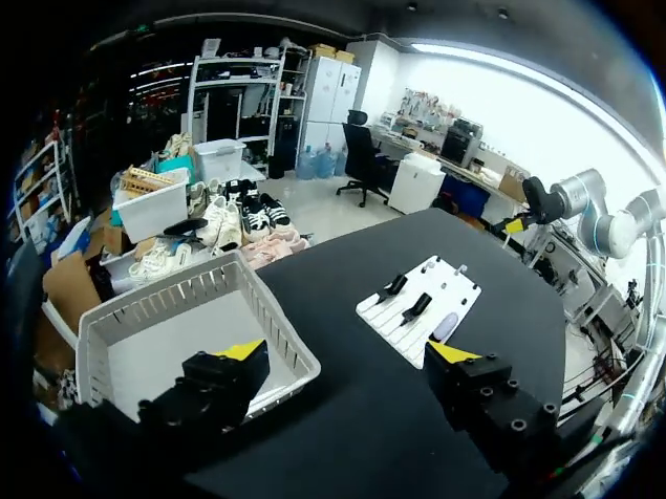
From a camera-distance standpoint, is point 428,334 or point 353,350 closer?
point 353,350

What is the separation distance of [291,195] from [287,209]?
0.36m

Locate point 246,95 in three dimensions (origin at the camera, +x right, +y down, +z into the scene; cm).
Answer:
(-129.3, -225.3, 248.8)

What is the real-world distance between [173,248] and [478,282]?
102.1 cm

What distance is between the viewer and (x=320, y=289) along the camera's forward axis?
409 millimetres

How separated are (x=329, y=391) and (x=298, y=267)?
25.5 centimetres

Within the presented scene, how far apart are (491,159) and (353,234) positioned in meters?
2.82

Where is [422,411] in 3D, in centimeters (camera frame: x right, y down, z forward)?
(12.3, 22.9, 23.3)

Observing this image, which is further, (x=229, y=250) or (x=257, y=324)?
(x=229, y=250)

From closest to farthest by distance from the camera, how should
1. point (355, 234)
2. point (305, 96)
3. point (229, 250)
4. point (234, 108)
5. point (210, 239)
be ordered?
point (355, 234)
point (229, 250)
point (210, 239)
point (234, 108)
point (305, 96)

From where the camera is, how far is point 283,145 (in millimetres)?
2930

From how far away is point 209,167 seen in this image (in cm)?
109.7

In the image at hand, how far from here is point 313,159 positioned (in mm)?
2931

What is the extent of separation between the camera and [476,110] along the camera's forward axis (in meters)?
2.17

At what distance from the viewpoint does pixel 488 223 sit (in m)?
2.55

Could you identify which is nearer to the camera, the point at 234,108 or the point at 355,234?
the point at 355,234

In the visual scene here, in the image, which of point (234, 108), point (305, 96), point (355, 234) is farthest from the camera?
point (305, 96)

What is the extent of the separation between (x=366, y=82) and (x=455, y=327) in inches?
150.22

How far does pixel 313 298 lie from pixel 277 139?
3053 millimetres

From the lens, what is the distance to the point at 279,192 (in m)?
2.60

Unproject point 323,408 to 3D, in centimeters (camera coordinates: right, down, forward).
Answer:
(-1.6, 20.6, 23.4)

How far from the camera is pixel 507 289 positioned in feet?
1.56

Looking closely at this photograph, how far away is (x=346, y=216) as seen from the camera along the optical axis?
2.30m
